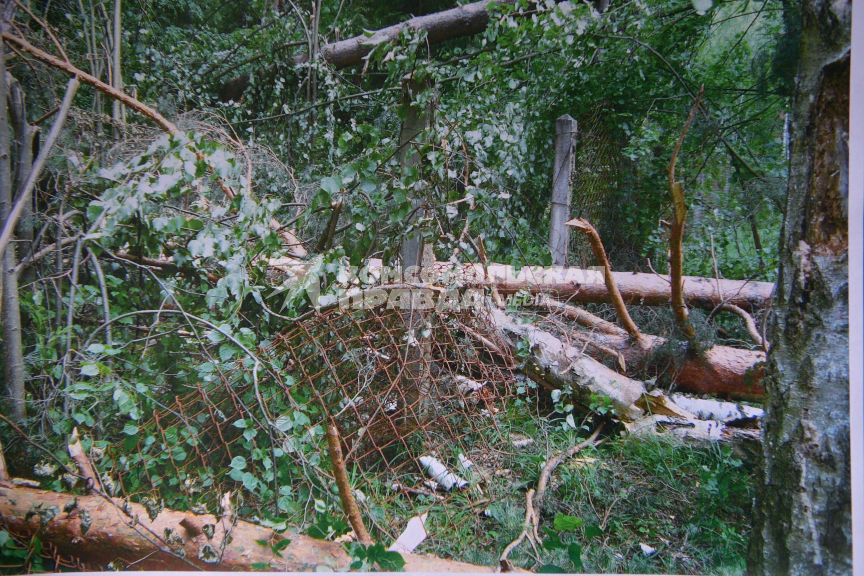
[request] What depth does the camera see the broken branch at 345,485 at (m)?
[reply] Roughly 2.014m.
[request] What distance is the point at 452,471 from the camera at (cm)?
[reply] Roughly 244.8cm.
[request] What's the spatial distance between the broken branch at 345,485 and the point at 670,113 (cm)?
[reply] Roughly 230.2cm.
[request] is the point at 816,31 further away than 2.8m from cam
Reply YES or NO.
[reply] NO.
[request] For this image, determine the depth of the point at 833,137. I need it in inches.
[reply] Roughly 77.1in.
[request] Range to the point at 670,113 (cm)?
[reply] Roughly 272.1cm.
